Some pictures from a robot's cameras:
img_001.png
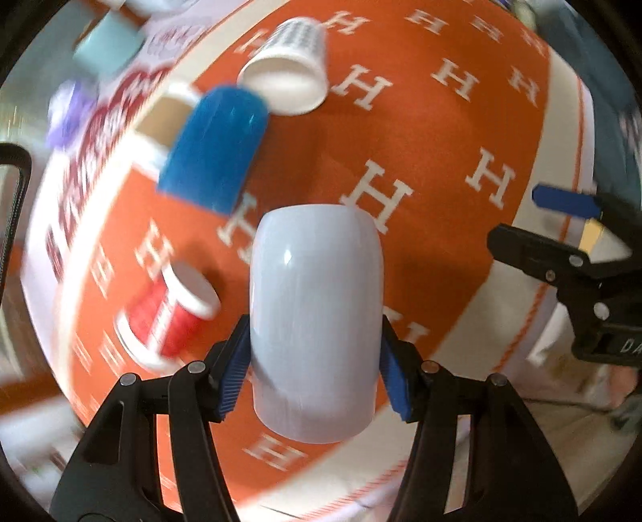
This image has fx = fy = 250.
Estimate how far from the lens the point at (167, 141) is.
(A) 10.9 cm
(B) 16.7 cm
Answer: B
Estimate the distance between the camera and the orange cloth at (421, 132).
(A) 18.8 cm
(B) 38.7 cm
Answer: A
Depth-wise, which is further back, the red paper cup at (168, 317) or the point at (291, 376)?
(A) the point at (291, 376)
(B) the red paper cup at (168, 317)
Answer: B
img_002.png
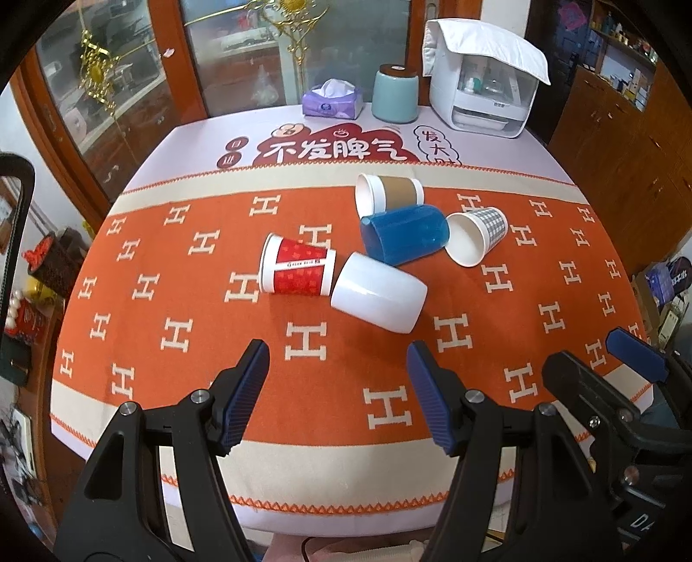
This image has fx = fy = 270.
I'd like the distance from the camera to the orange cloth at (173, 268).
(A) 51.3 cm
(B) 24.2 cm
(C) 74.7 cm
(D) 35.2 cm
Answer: D
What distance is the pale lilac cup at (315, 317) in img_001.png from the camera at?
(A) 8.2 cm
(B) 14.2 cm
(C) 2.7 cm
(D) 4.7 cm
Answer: A
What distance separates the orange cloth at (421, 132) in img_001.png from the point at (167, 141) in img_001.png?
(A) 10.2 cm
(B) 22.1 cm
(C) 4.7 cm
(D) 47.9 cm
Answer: B
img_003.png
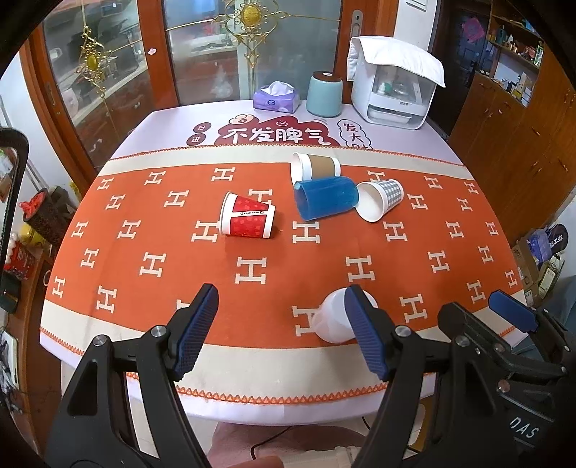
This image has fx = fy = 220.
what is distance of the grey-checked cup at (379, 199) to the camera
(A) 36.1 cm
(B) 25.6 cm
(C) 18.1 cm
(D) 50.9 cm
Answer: A
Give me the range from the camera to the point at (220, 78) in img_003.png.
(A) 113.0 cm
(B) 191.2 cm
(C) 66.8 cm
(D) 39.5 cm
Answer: C
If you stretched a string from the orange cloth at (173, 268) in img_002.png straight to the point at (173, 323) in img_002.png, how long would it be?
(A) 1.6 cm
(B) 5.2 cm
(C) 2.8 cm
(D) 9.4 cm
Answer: D
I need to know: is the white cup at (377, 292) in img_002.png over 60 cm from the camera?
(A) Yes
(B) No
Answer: B
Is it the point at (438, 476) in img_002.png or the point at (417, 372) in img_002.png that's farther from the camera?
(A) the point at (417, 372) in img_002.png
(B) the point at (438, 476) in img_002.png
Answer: B
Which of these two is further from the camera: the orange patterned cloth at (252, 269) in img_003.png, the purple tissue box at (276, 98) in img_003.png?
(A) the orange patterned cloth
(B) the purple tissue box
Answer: B
